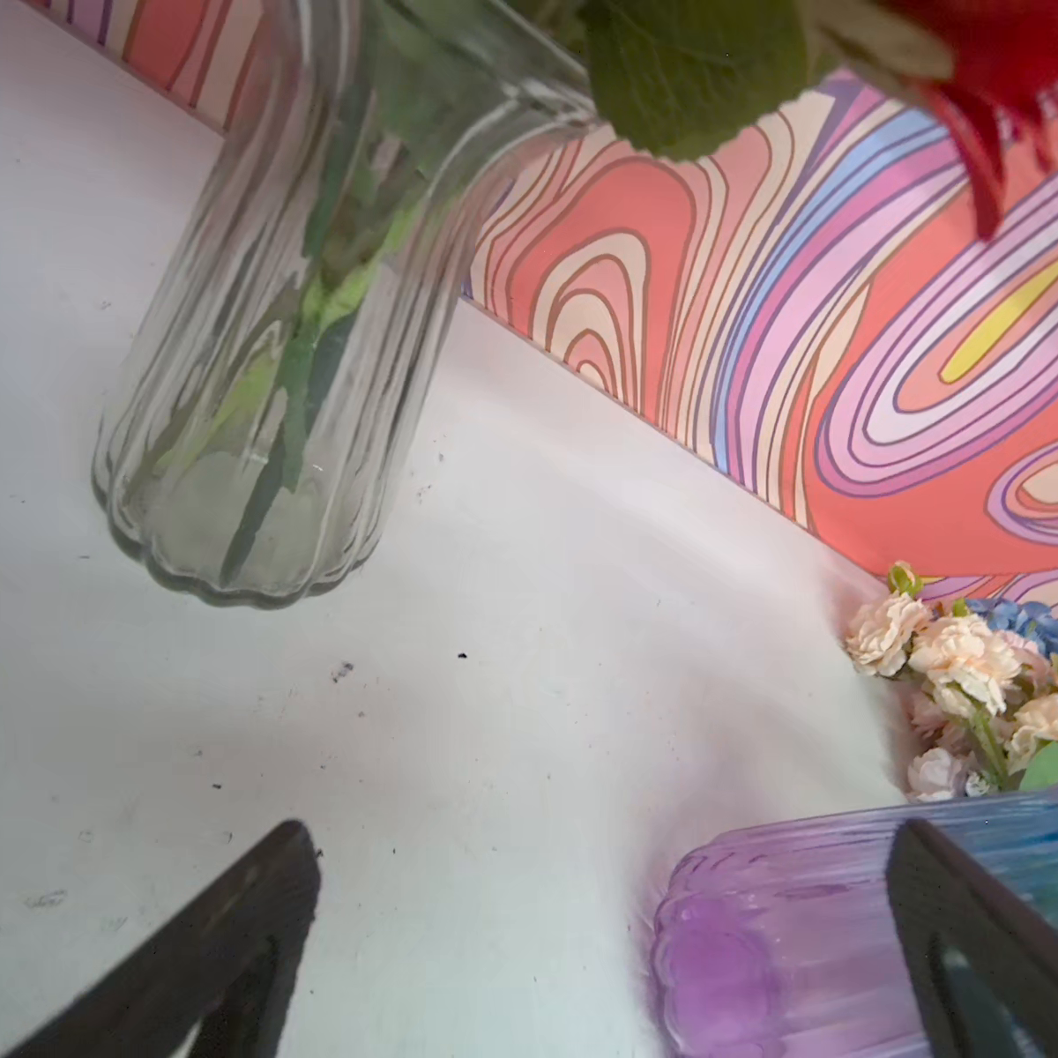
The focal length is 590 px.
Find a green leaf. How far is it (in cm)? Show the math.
Position in the image: (692, 63)
Endpoints: (591, 80), (813, 80)
Span in pixels = 813 - 591 = 222 px
True span ~ 4.4 cm
Distance = focal length * true span / span in pixels = 590 * 4.4 / 222 = 11.7 cm
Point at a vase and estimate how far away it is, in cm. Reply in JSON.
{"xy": [404, 100], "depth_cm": 12.6}
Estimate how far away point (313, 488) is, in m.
0.21
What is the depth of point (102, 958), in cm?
16.3
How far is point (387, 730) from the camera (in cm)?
24.3
